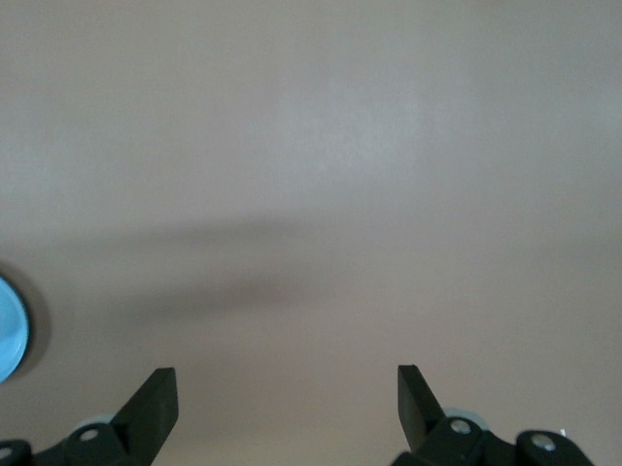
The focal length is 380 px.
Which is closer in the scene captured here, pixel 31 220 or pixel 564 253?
pixel 31 220

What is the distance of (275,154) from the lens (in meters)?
0.53

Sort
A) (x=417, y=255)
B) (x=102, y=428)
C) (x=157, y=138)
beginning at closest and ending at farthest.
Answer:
1. (x=102, y=428)
2. (x=157, y=138)
3. (x=417, y=255)

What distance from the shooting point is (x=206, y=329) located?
0.57 meters

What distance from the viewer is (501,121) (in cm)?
53.6

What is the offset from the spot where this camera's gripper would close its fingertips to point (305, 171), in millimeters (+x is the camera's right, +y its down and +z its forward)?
(0, -150, 372)

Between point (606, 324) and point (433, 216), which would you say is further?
point (606, 324)

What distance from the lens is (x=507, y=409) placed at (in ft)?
1.99

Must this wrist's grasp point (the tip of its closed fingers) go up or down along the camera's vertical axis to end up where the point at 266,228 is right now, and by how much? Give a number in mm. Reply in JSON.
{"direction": "up", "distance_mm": 68}

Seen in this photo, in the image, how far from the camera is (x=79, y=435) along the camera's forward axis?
0.332 feet

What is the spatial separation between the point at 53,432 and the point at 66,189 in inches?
14.97

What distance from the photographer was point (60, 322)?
0.56 metres

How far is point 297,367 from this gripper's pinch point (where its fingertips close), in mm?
442

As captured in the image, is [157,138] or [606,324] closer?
[157,138]

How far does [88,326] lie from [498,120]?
672mm

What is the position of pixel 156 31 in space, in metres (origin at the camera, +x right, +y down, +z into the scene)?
(-0.210, -0.273, 0.500)

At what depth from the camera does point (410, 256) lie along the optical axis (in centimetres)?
56.1

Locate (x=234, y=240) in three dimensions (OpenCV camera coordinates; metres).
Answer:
(-0.114, 0.008, 0.547)

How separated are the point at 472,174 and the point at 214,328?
0.45m

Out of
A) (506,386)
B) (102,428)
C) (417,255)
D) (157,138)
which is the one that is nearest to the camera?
(102,428)

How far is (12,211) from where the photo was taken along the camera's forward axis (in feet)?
1.73

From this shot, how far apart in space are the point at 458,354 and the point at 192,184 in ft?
1.57

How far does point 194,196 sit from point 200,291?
0.461 ft

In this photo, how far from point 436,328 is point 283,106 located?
403 mm

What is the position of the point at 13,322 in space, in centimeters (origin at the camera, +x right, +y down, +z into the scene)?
(-43.5, 12.8, 53.9)

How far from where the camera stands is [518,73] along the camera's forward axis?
52.7 cm

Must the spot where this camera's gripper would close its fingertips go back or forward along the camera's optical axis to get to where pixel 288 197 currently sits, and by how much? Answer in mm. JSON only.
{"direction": "forward", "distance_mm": 377}
